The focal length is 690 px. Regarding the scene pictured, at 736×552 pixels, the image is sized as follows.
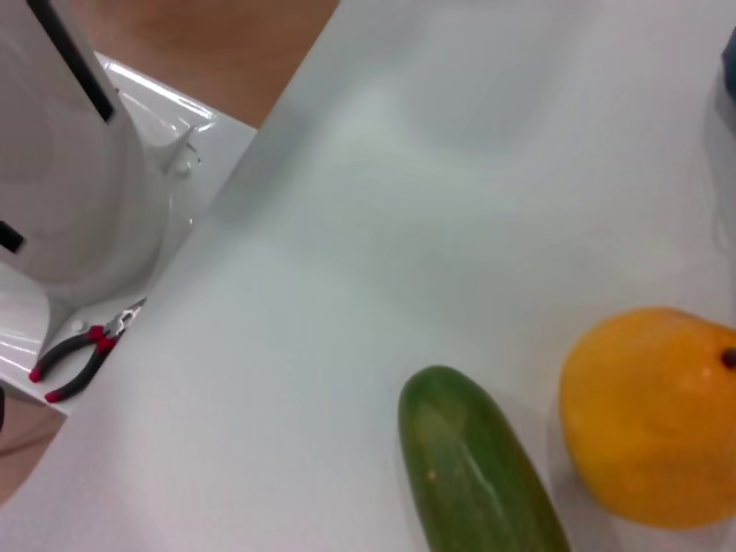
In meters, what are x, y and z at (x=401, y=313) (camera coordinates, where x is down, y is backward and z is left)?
(0.015, -0.296, -0.011)

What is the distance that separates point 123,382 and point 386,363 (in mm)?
107

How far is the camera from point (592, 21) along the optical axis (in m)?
0.34

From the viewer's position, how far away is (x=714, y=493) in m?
0.23

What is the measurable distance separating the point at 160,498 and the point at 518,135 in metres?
0.22

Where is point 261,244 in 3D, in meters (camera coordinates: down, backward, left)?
(-0.015, -0.300, 0.049)

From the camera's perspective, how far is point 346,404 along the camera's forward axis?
0.28 metres

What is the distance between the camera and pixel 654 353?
231 mm

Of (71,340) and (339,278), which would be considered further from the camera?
(71,340)

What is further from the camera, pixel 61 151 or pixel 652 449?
pixel 61 151

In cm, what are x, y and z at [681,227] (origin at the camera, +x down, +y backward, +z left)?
(-2.3, -30.9, -13.4)

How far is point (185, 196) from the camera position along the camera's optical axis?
744 millimetres

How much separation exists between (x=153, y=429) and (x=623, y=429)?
177 millimetres

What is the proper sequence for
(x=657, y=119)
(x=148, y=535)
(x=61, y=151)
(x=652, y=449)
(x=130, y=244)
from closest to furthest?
(x=652, y=449) → (x=148, y=535) → (x=657, y=119) → (x=61, y=151) → (x=130, y=244)

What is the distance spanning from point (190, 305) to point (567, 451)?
16.5cm

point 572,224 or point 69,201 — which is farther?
point 69,201

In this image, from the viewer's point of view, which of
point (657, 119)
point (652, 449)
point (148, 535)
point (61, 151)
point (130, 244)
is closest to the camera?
point (652, 449)

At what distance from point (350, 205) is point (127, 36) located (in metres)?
0.78

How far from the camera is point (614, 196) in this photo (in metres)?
0.31

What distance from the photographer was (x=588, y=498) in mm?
279

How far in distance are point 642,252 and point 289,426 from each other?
169 millimetres

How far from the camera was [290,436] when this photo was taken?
280 millimetres

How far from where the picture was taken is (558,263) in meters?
0.30
